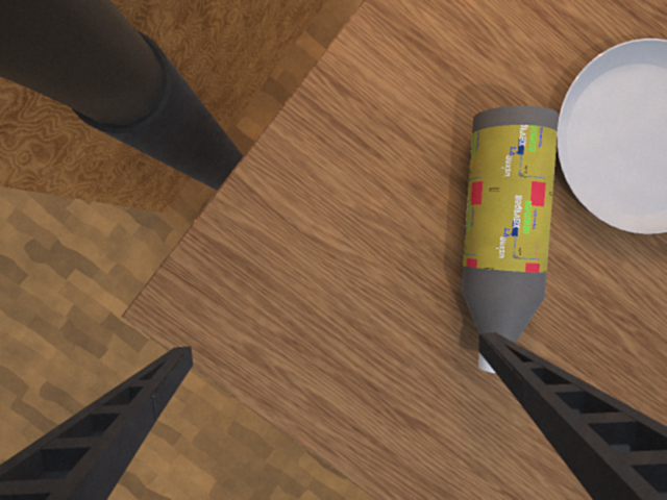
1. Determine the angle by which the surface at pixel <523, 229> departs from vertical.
87 degrees
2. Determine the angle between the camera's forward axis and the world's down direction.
4 degrees
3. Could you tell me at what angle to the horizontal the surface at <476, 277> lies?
62 degrees
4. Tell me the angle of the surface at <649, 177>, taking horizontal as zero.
0 degrees
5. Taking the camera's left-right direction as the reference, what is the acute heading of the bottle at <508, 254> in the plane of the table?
87 degrees
